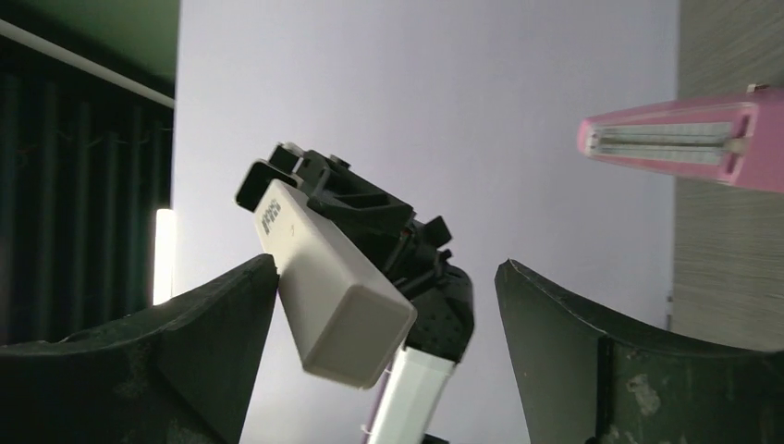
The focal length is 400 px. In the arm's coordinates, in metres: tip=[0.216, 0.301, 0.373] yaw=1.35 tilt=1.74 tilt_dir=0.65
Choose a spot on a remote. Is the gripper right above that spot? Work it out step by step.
Remote: pixel (333, 291)
Where the gripper would land: (386, 268)
Gap right in the image ≈ -0.041 m
Gap up in the image ≈ -0.005 m
Image right, in the arm's axes = (cos(yaw), sin(yaw)) = (cos(1.35), sin(1.35)) = (0.219, 0.976)
Image up, in the arm's axes = (-sin(yaw), cos(yaw)) = (-0.976, 0.219)
Move = gap right × image right + gap up × image up = -0.041 × (0.219, 0.976) + (-0.005) × (-0.976, 0.219) = (-0.004, -0.041) m
Target = tip + move = (0.216, 0.301) + (-0.004, -0.041) = (0.212, 0.260) m
Distance to move = √((-0.004)² + (-0.041)²) = 0.041 m
Lined up (within 0.02 m)? 0.041 ≥ 0.02, so no
